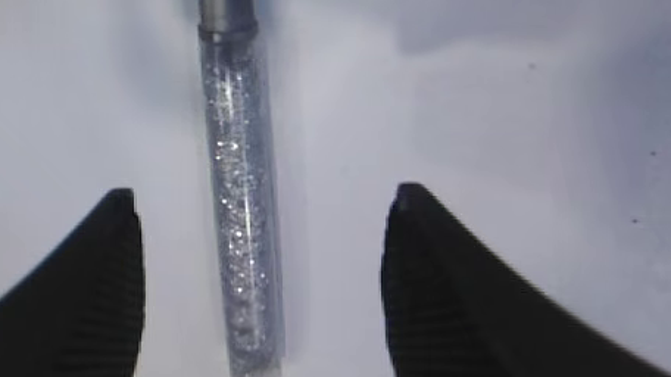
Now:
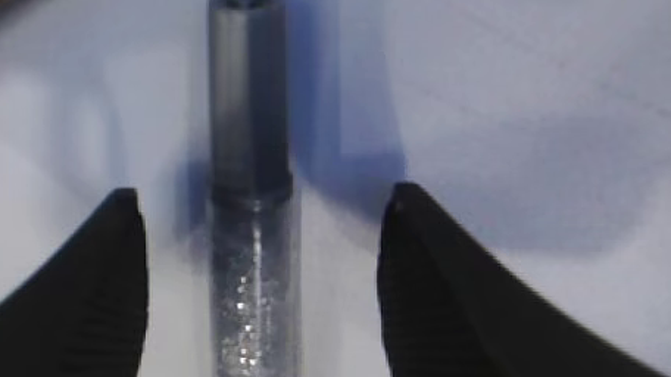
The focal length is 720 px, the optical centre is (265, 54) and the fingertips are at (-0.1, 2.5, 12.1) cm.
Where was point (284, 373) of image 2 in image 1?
[262, 169]
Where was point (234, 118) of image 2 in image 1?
out of view
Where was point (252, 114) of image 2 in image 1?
out of view
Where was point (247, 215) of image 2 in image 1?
[228, 47]
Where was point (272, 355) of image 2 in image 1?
[252, 153]
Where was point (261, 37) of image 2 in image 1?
out of view
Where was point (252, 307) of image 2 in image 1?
[236, 118]
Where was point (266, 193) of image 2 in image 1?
[240, 28]
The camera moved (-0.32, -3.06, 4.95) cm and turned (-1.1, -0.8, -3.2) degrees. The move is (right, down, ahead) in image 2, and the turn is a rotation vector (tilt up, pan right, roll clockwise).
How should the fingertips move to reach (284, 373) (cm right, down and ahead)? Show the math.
In image 1: (262, 169)
Lens distortion: small
With the camera's turn undone = (262, 169) rotated by (1.1, 0.8, 3.2) degrees = (266, 155)
Shift in y = 155 - 373 = -218 px
Pixels from centre = 155 - 54 = 101 px
Depth = (focal length * move down - pixels from centre * move ahead) / shift = (720 * (-3.06) - 101 * 4.95) / (-218) = (-2203.2 - 499.95) / (-218) = -2703.15 / (-218) = 12.4 cm
Right of the camera = (x - centre x) * depth / focal length = (284 - 265) * 12.4 / 720 = 0.3 cm
Down from the camera = (y - centre y) * depth / focal length = (373 - 54) * 12.4 / 720 = 5.5 cm
Offset = (right, down, depth) - fingertips = (0.3, 5.5, 12.4) - (-0.1, 2.5, 12.1) = (0.4, 3.0, 0.3) cm
Is that point where the fingertips would close? no
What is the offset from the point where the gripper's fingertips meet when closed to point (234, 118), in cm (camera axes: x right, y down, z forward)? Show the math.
In image 1: out of view, so can't triangulate
Depth by eye ≈ 10.7 cm
Right of the camera = (x - centre x) * depth / focal length = (234 - 265) * 10.7 / 720 = -0.5 cm
Down from the camera = (y - centre y) * depth / focal length = (118 - 54) * 10.7 / 720 = 1.0 cm
Offset = (right, down, depth) - fingertips = (-0.5, 1.0, 10.7) - (-0.1, 2.5, 12.1) = (-0.4, -1.5, -1.4) cm
Is that point where the fingertips would close? no
